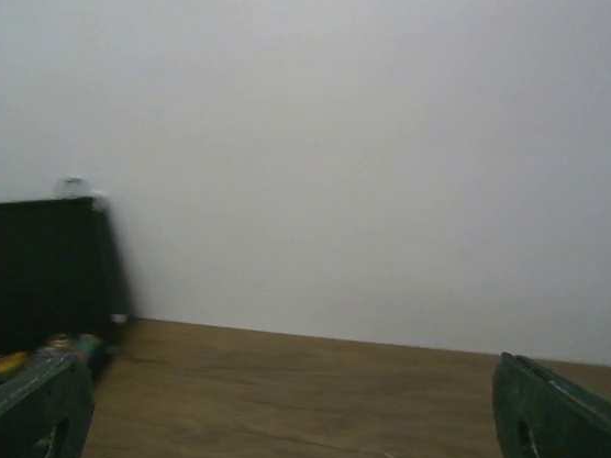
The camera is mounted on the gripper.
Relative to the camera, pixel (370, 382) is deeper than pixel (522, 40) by thirteen centimetres.
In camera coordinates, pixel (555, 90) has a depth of forty-one centimetres.
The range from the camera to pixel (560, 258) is forty-eight centimetres.
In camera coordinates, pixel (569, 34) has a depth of thirty-eight centimetres.
